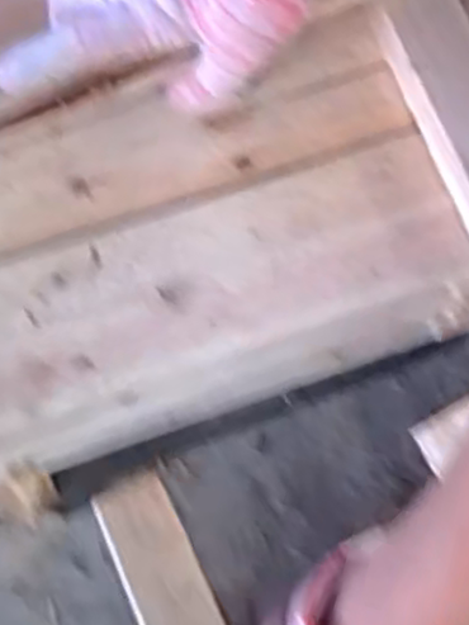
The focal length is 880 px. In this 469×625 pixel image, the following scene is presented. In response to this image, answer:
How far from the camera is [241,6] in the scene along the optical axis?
0.403 m

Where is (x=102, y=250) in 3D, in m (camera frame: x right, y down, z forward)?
(-0.066, -0.032, 0.449)

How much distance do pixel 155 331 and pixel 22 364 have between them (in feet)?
0.213

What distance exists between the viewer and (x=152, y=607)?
501mm

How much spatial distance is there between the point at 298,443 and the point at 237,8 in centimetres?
43.6

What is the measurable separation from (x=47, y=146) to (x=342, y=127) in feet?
0.516

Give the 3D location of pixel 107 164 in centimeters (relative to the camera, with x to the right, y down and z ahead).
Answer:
(-6.6, -7.8, 46.4)

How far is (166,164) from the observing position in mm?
463

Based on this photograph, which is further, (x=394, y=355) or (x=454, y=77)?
(x=394, y=355)

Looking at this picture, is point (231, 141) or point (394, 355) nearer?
point (231, 141)

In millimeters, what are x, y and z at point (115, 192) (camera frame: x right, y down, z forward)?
(-61, -63, 463)

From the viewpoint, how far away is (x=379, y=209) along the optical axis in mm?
455

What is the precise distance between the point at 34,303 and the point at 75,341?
0.028 metres

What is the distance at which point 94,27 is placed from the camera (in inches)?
16.16

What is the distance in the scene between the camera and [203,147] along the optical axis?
464 millimetres

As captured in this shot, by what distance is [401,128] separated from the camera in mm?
471

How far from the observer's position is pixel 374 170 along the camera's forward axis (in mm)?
463

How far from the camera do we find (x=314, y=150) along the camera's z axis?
1.543 ft

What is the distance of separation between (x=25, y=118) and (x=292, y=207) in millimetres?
139

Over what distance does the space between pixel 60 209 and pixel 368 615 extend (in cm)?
25.0
